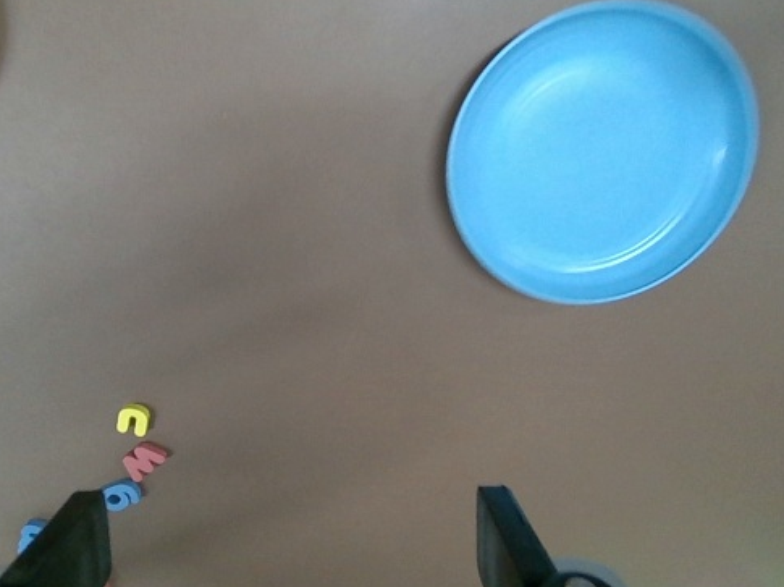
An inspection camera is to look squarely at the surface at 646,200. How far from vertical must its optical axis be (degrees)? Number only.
3
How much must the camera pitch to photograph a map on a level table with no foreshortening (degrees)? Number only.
22
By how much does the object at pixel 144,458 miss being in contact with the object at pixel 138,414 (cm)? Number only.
1.1
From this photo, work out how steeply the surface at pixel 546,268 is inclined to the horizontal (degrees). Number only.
24
